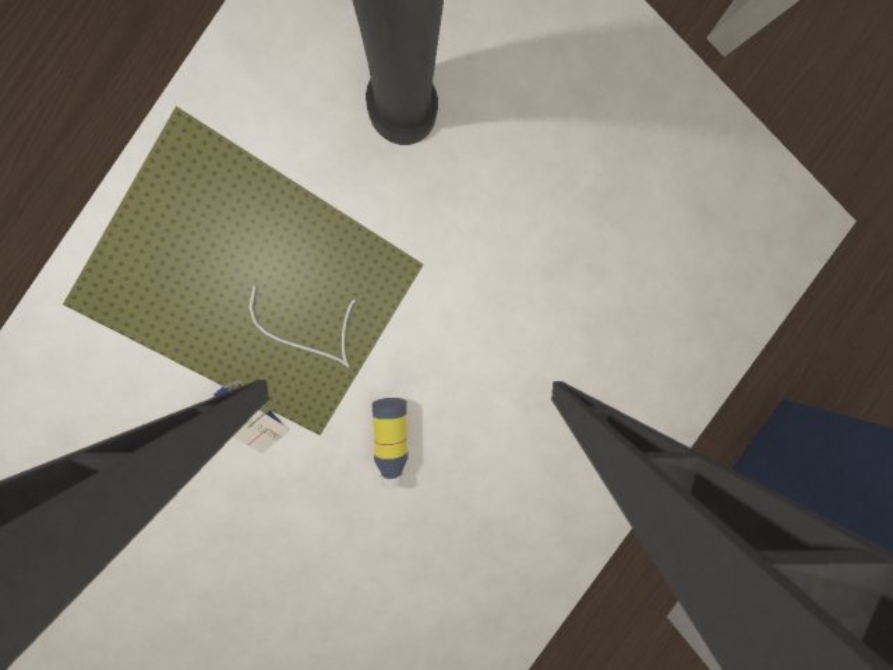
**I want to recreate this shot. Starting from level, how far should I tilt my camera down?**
80 degrees

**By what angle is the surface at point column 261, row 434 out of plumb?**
68 degrees

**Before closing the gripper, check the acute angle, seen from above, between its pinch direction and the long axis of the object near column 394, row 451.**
89 degrees

